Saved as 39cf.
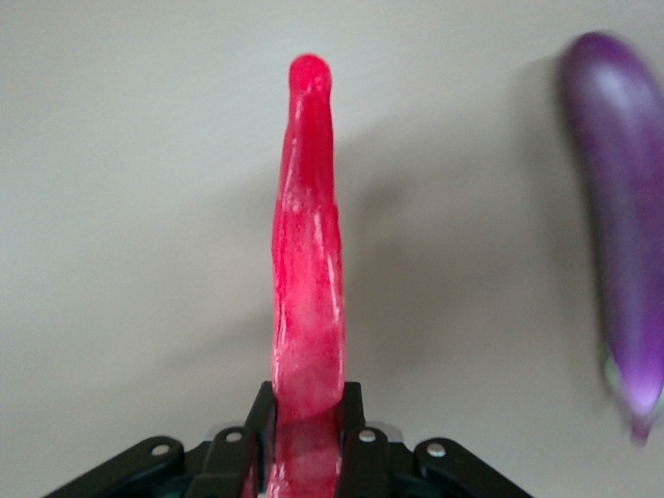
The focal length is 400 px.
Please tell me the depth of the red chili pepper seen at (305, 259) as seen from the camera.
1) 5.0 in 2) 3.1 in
1) 5.0 in
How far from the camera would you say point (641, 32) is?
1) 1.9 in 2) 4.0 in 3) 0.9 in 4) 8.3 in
4) 8.3 in
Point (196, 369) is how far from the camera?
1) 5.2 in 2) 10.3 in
2) 10.3 in
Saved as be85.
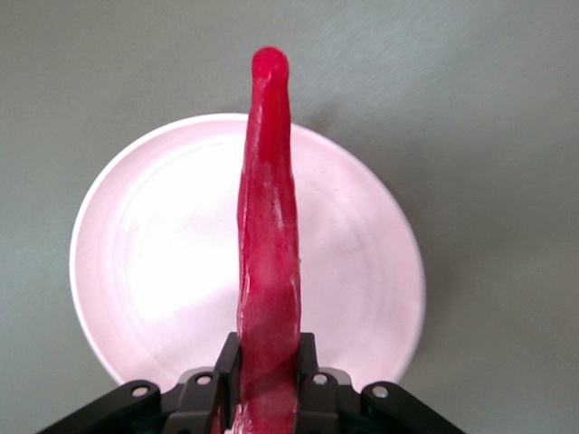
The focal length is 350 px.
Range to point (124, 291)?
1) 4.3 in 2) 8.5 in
2) 8.5 in
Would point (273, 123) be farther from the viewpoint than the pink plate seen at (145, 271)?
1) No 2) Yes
1) No
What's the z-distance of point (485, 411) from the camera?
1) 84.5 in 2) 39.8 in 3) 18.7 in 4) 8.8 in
4) 8.8 in
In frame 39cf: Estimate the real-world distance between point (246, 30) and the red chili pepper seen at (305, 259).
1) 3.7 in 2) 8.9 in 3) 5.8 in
3) 5.8 in
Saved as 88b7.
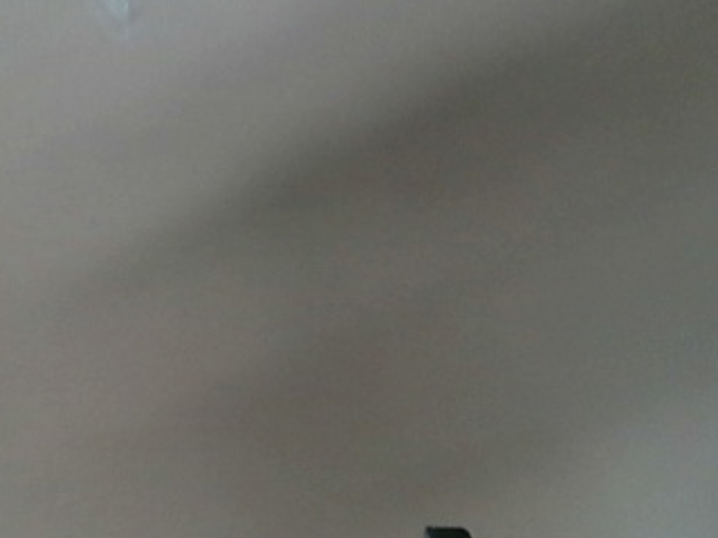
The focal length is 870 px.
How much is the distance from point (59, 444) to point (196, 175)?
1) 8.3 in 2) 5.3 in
1) 8.3 in
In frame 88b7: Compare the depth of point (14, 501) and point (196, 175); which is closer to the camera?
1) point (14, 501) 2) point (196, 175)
2) point (196, 175)
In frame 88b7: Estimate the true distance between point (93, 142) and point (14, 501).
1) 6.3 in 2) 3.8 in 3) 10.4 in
3) 10.4 in
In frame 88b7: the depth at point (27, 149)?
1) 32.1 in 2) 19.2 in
2) 19.2 in
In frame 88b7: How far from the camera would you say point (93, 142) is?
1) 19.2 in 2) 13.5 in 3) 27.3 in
1) 19.2 in
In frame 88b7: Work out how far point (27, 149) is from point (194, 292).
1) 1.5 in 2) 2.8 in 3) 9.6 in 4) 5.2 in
4) 5.2 in
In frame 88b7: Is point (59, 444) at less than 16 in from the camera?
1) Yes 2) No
2) No
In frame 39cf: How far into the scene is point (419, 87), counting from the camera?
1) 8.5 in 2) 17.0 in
1) 8.5 in
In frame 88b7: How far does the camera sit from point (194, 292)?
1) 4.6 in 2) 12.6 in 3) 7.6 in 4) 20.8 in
4) 20.8 in
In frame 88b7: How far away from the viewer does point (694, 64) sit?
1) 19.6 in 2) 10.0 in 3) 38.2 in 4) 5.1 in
1) 19.6 in
